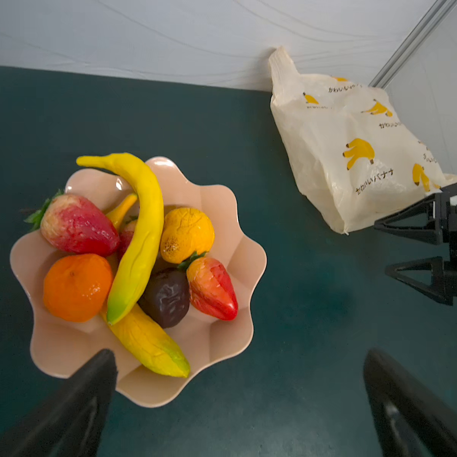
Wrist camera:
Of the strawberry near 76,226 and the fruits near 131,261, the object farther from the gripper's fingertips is the strawberry.
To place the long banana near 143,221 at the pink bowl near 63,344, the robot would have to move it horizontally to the left in the image.
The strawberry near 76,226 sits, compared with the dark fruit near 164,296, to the left in the photo.
